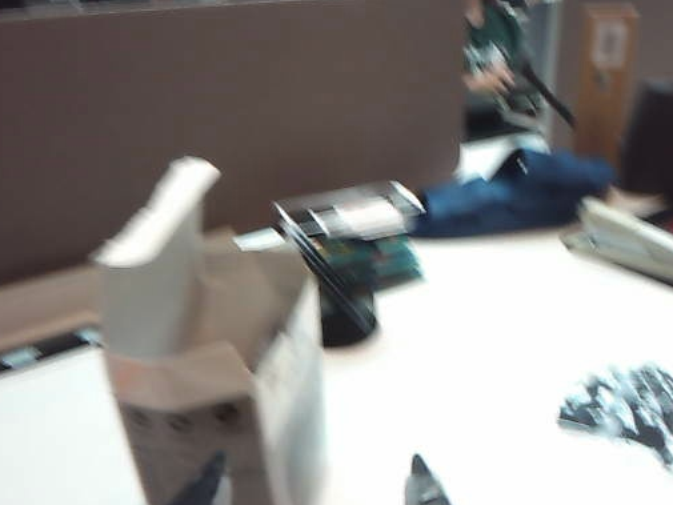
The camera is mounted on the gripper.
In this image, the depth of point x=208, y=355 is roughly 300 mm.
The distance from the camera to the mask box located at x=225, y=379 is 307 mm.
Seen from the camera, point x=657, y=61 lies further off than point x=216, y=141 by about 304 mm.
